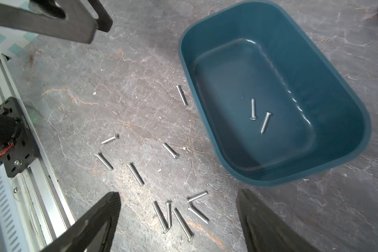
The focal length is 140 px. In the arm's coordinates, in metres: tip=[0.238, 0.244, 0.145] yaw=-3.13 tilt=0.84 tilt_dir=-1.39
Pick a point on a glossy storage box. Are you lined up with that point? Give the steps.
Glossy storage box: at (337, 87)
Going straight down, the gripper lands at: (195, 190)
Gap right in the picture ≈ 0.179 m
Gap up in the picture ≈ 0.111 m
Picture right, in the arm's axes = (cos(yaw), sin(yaw)) = (cos(-3.13), sin(-3.13)) = (-1.000, -0.012)
Picture up, in the arm's axes = (-sin(yaw), cos(yaw)) = (0.012, -1.000)
Move = gap right * picture right + gap up * picture up = 0.179 * (-1.000, -0.012) + 0.111 * (0.012, -1.000) = (-0.178, -0.113) m
Goal = tip + move = (0.238, 0.244) + (-0.178, -0.113) = (0.060, 0.131) m
Distance to move = sqrt((-0.178)^2 + (-0.113)^2) = 0.211 m
Lined up (within 0.02 m)? 0.211 >= 0.02, so no
